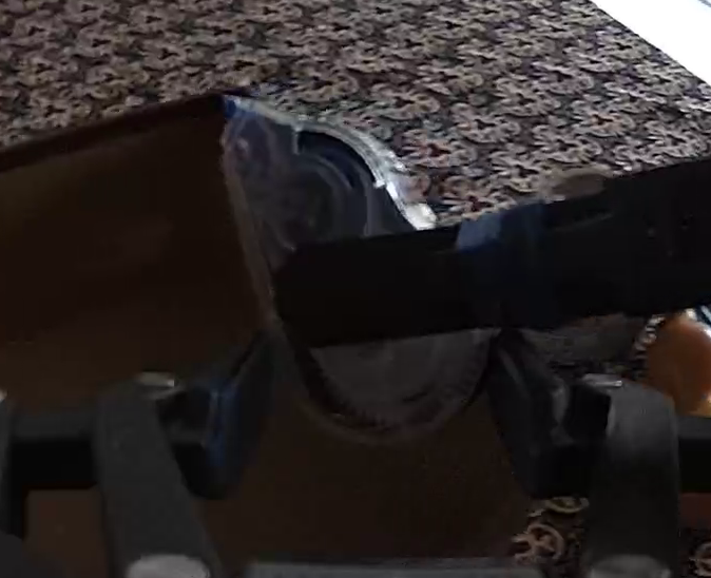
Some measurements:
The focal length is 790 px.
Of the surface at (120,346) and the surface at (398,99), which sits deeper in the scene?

It's the surface at (398,99).

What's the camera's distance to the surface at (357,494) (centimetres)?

I'd estimate 32.3 cm.

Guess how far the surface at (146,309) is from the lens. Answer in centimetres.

37.2 cm from the camera.

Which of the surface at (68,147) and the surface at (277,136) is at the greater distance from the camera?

The surface at (68,147) is further.

